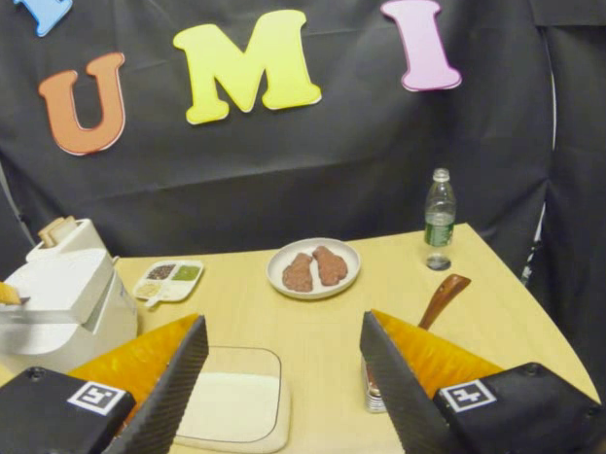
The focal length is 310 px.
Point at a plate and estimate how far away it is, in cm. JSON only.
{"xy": [302, 246], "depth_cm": 75.7}
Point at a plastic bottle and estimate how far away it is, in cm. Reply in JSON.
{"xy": [440, 199], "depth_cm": 55.7}
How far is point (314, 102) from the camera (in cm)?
78.6
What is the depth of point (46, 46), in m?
0.67
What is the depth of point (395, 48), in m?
0.72
